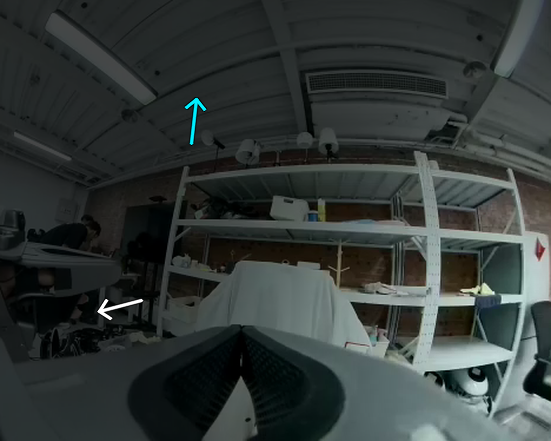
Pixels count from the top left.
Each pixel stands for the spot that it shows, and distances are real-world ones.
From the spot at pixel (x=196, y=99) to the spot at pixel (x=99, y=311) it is 2.85 m.
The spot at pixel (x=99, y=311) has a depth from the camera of 1.35 m.
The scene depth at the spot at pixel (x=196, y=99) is 1.72 m.
